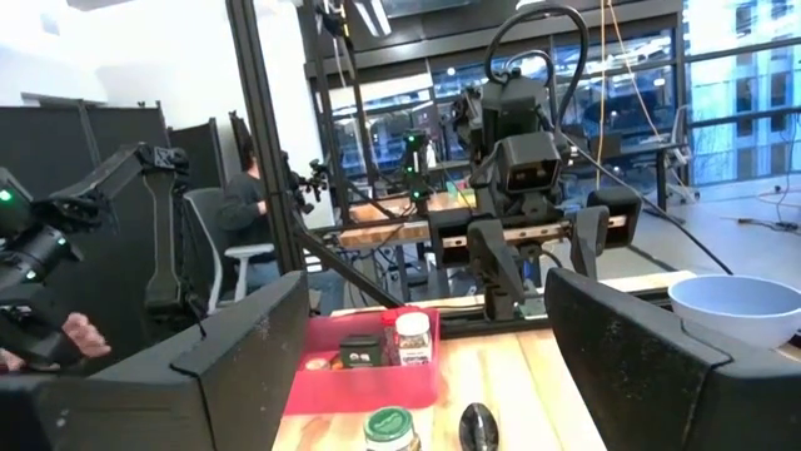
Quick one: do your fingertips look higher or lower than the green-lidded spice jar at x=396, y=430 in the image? Higher.
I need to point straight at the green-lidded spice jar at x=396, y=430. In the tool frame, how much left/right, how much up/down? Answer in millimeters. Left 13 mm / down 231 mm.
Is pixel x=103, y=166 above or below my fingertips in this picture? Above.
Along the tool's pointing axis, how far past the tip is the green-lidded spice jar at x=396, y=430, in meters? 0.167 m.
